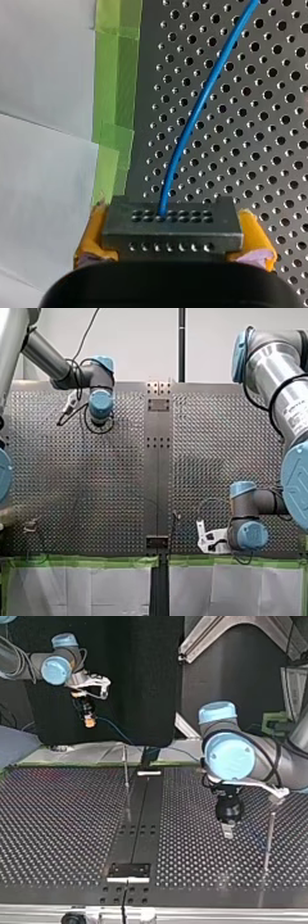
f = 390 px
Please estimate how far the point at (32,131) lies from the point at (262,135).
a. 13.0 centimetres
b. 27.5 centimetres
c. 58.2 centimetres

b.

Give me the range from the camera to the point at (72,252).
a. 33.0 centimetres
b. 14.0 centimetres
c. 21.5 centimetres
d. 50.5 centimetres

d.

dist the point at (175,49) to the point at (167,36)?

1.4 centimetres

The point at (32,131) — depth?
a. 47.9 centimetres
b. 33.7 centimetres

a.

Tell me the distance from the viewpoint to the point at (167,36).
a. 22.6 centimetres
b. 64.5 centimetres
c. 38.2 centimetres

c.

